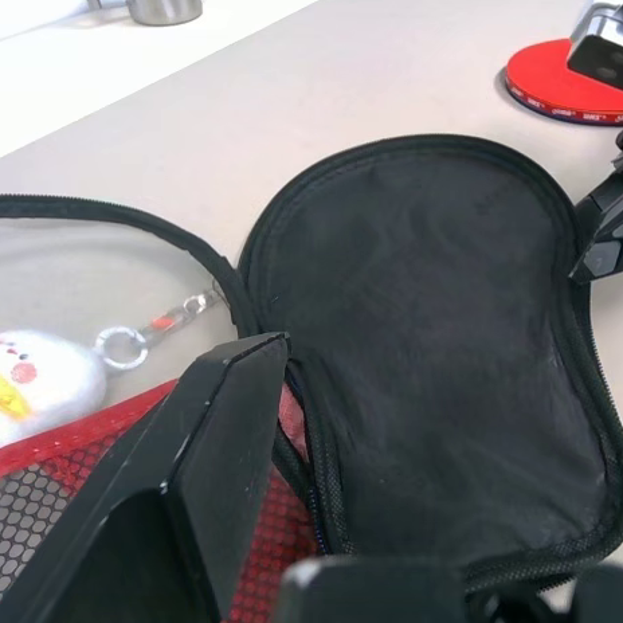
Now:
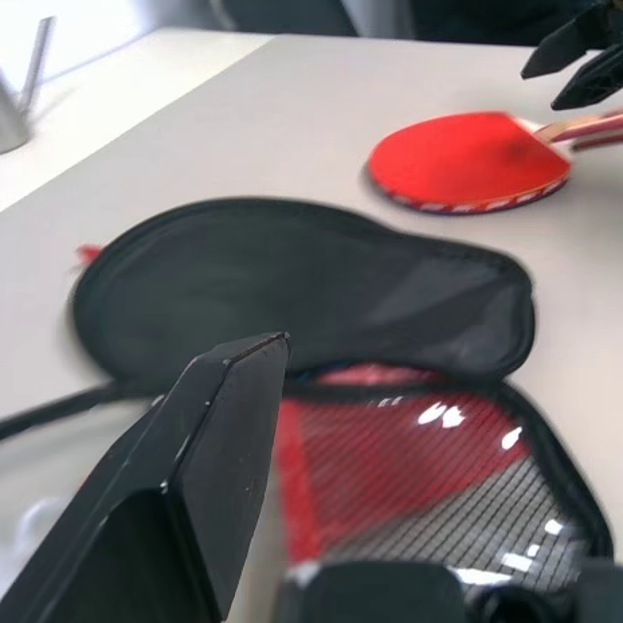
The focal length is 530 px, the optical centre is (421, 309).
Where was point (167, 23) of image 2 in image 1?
out of view
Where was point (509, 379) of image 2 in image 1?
hidden
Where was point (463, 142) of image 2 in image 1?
hidden
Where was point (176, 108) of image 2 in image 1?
[327, 1]
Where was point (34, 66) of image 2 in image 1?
out of view
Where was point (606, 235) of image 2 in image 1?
out of view
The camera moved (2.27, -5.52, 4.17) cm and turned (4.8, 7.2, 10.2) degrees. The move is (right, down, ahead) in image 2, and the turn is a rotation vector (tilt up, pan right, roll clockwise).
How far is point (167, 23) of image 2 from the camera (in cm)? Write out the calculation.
Match in image 1: out of view, so can't triangulate
Estimated depth ≈ 78.5 cm
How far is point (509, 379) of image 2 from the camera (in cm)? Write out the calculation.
Match in image 1: hidden, so can't triangulate
Estimated depth ≈ 26.8 cm
